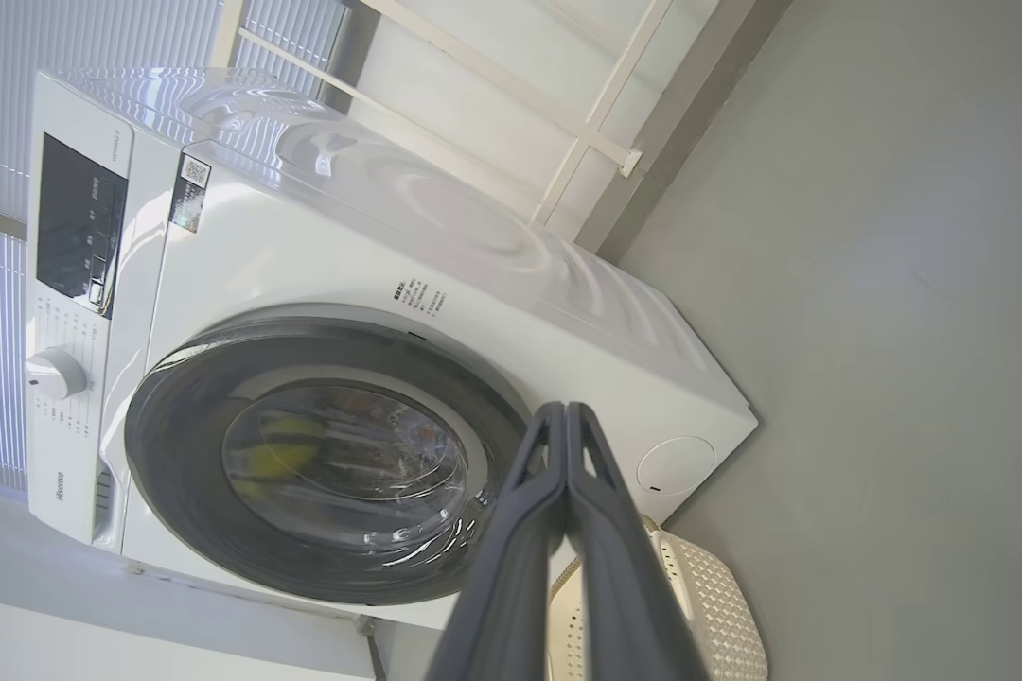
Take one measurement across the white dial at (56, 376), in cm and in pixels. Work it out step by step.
True size ≈ 5.0 cm
Edges: (43, 350), (67, 397)
Size in the image = √((67 − 43)² + (397 − 350)²) = 53 px
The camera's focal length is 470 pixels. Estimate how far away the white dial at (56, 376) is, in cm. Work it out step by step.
Depth = focal length × true size / size in the image = 470 × 5.0 / 53 = 44.3 cm
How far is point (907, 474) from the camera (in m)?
0.424
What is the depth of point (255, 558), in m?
0.528
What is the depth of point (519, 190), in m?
1.196
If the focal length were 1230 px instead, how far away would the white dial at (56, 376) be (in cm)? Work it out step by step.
Depth = focal length × true size / size in the image = 1230 × 5.0 / 53 = 116.0 cm
